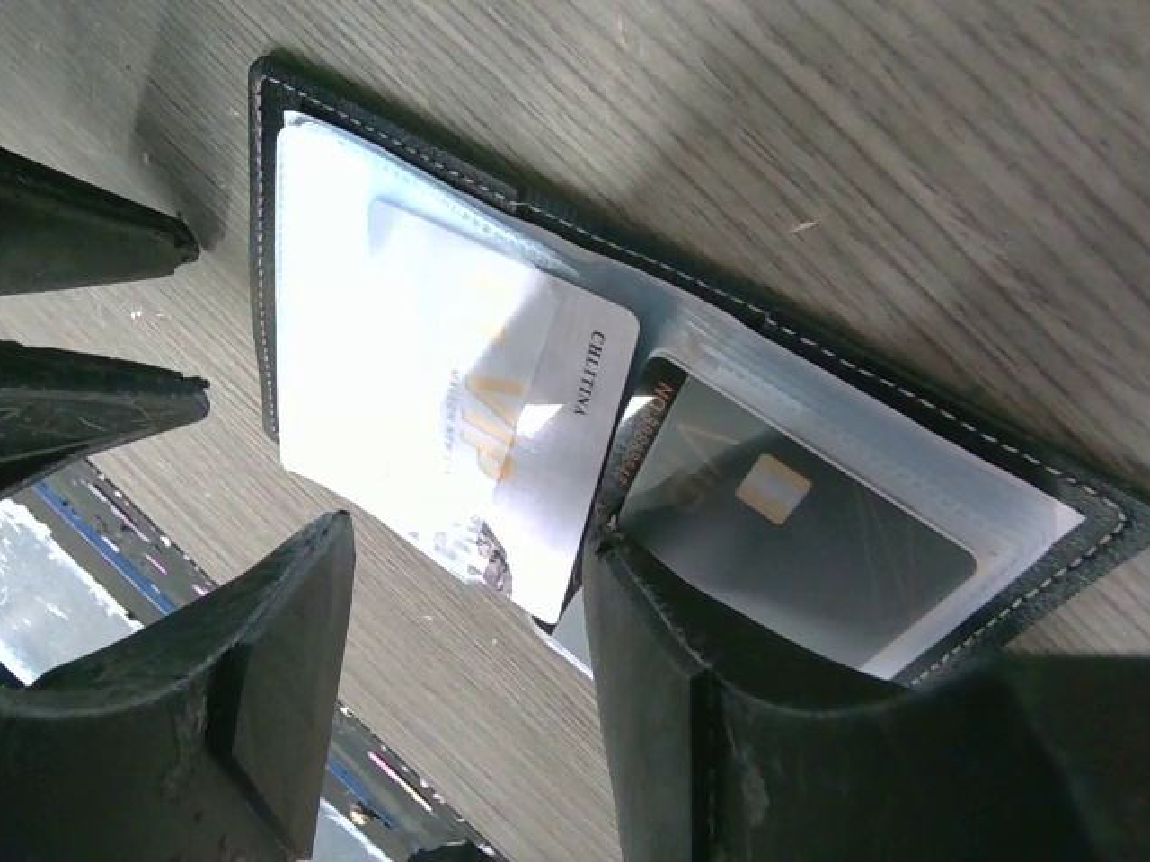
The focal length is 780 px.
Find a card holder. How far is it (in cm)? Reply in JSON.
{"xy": [1116, 528], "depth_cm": 10.0}
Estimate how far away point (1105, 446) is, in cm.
10.3
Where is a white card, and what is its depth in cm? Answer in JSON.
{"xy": [455, 358], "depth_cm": 14.5}
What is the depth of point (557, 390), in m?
0.135
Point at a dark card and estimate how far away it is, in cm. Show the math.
Location: (746, 512)
Endpoints: (624, 437), (917, 622)
Size in pixels = sqrt((917 - 624)**2 + (622 - 437)**2) = 347 px
True size ~ 5.4 cm
Distance from the camera = focal length * true size / size in pixels = 780 * 5.4 / 347 = 12.1 cm
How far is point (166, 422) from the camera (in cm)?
16.9
